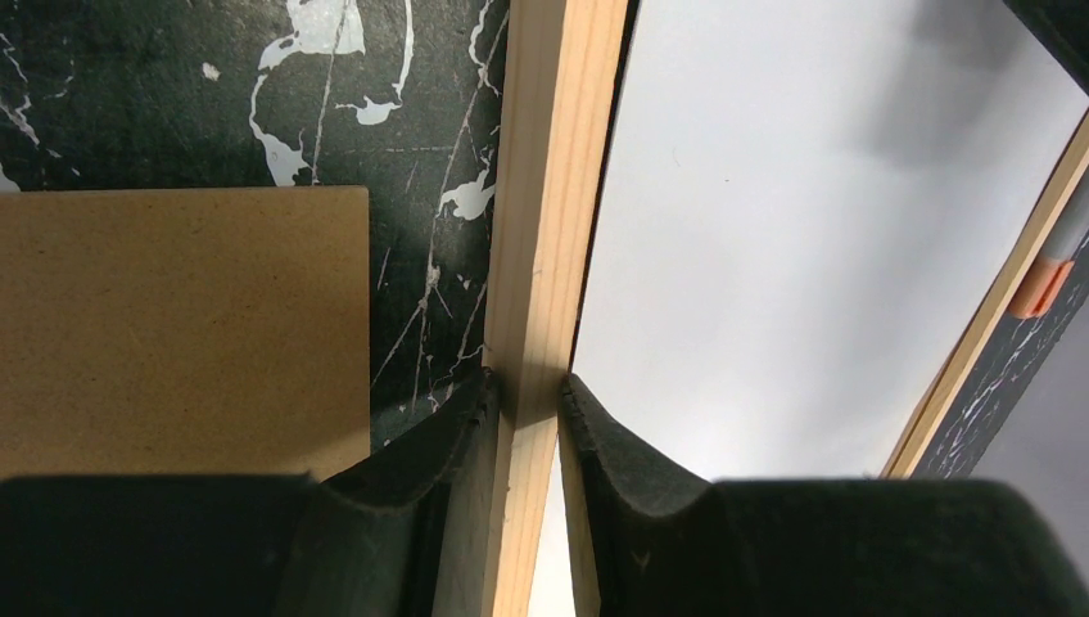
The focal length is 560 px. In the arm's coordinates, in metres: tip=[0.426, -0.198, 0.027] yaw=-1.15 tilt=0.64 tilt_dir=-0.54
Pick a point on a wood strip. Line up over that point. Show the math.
Wood strip: pixel (565, 32)
Going straight down, the gripper lands at: (525, 379)
Gap right in the image ~ 0.005 m
Gap up in the image ~ 0.083 m
Image right, in the arm's axes = (cos(yaw), sin(yaw)) = (cos(-1.15), sin(-1.15)) = (0.408, -0.913)
Image up, in the arm's axes = (-sin(yaw), cos(yaw)) = (0.913, 0.408)
Move = gap right * image right + gap up * image up = 0.005 * (0.408, -0.913) + 0.083 * (0.913, 0.408) = (0.078, 0.029) m
New position = tip + move = (0.426, -0.198) + (0.078, 0.029) = (0.504, -0.169) m
Length of the move = sqrt(0.078**2 + 0.029**2) = 0.083 m
Lined up already (within 0.02 m)? 0.083 >= 0.02, so no
